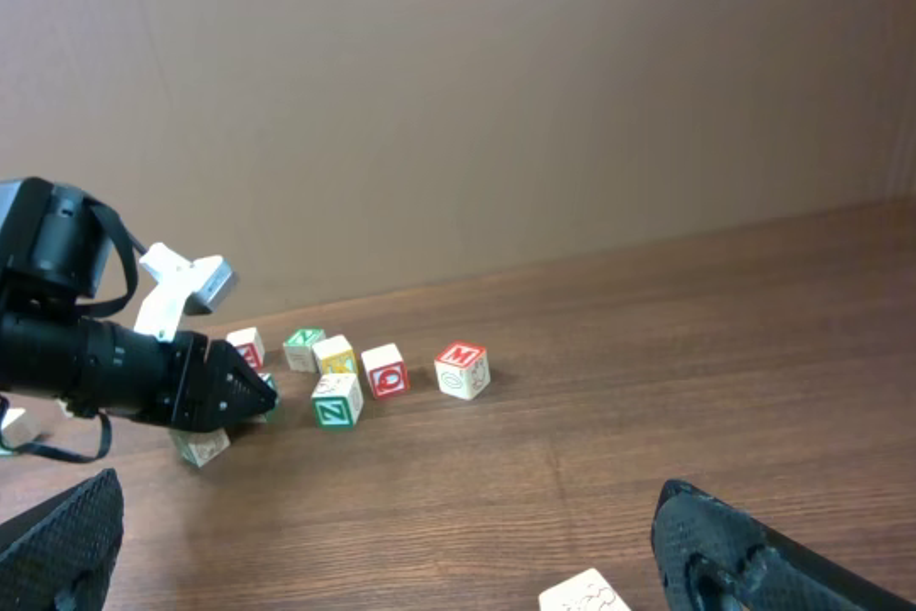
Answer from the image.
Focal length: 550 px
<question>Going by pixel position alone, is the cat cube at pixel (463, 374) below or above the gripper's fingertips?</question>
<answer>Above</answer>
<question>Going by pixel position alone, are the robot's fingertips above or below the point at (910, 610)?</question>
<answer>Above</answer>
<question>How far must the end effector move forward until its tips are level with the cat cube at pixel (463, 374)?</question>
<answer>28.8 cm</answer>
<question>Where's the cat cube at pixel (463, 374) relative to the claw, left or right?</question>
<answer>Right</answer>
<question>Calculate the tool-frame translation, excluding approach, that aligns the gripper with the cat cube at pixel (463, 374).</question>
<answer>Right: 5.6 cm / down: 15.1 cm</answer>
